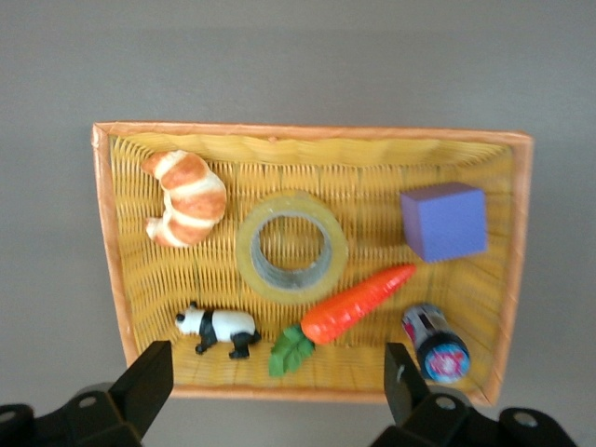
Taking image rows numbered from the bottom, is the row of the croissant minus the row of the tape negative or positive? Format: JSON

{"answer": "positive"}

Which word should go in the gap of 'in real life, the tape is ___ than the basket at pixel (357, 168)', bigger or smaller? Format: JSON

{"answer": "smaller"}

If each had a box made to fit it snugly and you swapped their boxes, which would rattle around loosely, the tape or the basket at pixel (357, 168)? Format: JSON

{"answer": "the tape"}

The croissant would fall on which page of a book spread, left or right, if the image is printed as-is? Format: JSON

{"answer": "left"}

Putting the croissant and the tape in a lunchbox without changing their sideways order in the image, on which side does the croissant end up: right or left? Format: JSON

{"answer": "left"}

